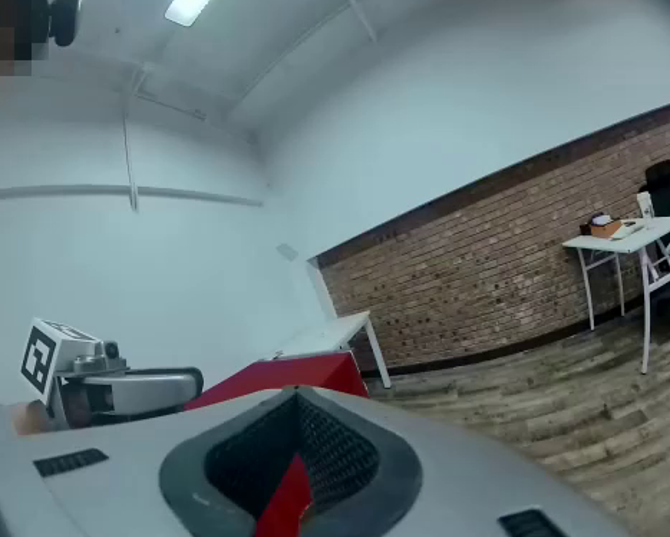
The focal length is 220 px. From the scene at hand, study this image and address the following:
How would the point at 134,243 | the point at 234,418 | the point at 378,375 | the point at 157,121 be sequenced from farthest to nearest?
the point at 378,375, the point at 157,121, the point at 134,243, the point at 234,418

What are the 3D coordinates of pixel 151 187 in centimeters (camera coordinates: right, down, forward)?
(-123.2, -58.9, 113.5)

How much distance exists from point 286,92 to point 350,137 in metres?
0.980

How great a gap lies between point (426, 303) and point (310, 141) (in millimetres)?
1883

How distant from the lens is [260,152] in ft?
7.682

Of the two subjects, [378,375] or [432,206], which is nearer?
[432,206]

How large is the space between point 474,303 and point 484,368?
53.4cm

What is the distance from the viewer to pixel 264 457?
67 mm

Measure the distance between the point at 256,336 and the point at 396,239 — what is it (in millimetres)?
1406

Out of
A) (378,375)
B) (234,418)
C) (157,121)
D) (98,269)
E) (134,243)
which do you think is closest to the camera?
(234,418)

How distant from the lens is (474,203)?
1.547 m

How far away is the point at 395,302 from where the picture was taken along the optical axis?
1.957 m

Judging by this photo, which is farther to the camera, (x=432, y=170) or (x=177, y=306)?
(x=432, y=170)

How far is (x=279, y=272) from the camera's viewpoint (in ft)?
6.609

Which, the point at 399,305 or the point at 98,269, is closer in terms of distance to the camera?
the point at 98,269

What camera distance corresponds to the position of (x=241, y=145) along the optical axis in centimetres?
215.5

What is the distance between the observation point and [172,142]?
138.2cm

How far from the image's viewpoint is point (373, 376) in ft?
6.885

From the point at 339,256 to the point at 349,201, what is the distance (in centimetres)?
53.5

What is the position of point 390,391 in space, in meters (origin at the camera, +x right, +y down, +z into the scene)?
(0.516, 1.057, 1.741)

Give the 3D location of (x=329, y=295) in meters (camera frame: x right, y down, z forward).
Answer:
(-0.056, 0.278, 2.264)

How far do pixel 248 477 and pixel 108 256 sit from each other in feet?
4.732

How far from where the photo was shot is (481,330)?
1.629m
